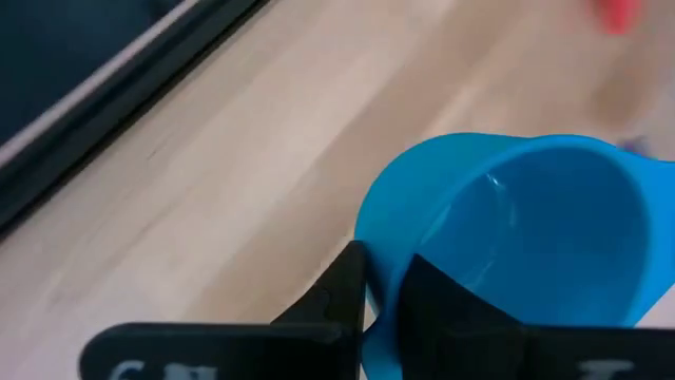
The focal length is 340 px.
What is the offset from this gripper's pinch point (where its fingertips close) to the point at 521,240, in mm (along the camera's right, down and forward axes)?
(57, -2, 15)

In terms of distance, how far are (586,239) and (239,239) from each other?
0.178 metres

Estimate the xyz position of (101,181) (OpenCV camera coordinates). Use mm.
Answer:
(-141, -8, 200)

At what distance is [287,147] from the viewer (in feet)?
0.763

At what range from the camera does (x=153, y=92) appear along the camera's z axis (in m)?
0.213

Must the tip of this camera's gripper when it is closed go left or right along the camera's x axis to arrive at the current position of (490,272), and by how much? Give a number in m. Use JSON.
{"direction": "right", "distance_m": 0.048}

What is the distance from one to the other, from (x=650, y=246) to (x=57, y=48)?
12.06 inches

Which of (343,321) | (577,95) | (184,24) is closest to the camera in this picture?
(343,321)

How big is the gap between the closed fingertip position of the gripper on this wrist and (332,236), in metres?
0.121

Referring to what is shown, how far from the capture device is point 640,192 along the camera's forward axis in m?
0.093

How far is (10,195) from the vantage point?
6.95 inches

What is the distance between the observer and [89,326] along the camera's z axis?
0.186 meters

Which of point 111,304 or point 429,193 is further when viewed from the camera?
point 111,304

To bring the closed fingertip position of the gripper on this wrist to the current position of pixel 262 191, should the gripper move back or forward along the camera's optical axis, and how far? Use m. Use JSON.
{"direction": "forward", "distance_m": 0.114}

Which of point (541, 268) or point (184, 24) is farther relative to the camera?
point (184, 24)

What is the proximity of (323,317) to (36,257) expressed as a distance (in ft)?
0.678

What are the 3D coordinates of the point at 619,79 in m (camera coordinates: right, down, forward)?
(0.264, -0.108, 0.319)

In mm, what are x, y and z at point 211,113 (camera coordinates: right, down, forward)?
(-85, -53, 223)

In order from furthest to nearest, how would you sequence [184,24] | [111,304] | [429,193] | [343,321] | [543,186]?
1. [184,24]
2. [111,304]
3. [543,186]
4. [429,193]
5. [343,321]

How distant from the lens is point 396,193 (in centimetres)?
9.9

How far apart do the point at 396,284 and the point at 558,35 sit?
0.340 m

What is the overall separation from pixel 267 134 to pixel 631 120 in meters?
0.332

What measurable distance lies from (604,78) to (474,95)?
145mm

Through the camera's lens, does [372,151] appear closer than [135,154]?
No

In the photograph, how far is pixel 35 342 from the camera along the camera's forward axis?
0.587ft

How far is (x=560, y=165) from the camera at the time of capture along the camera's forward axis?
0.336 ft

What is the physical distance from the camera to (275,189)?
0.740 feet
